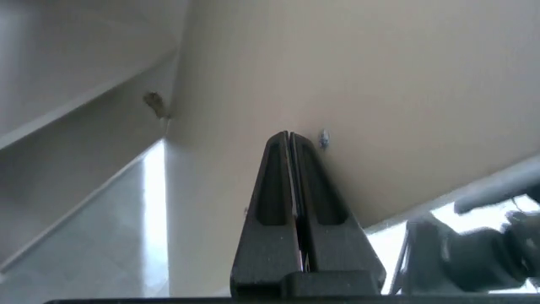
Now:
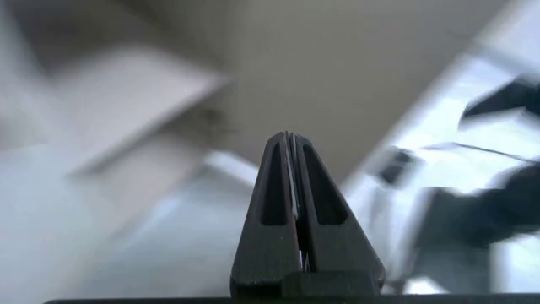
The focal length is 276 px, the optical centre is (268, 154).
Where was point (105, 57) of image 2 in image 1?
out of view
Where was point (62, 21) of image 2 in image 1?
out of view
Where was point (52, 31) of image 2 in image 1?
out of view
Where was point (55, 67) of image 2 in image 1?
out of view
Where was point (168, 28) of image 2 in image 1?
out of view
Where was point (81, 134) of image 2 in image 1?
out of view
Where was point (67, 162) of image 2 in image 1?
out of view
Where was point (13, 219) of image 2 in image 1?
out of view
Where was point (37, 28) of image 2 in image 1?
out of view
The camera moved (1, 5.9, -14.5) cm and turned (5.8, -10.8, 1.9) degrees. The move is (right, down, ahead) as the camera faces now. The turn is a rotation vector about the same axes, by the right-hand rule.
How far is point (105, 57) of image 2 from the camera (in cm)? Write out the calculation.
Same point in image 1: out of view, so can't triangulate
Depth by eye ≈ 57.3 cm
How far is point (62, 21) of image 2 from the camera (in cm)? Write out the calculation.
Same point in image 1: out of view, so can't triangulate
Depth by eye ≈ 59.5 cm
